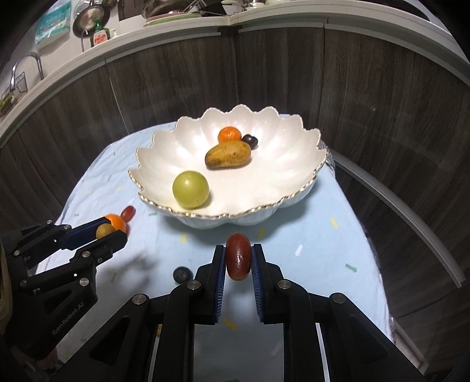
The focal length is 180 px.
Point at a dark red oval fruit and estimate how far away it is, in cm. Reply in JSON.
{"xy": [237, 247], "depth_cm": 11.3}
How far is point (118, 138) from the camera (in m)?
0.489
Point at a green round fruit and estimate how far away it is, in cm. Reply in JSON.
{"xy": [190, 184], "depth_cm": 21.3}
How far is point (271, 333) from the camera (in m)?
0.134
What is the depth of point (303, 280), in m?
0.167
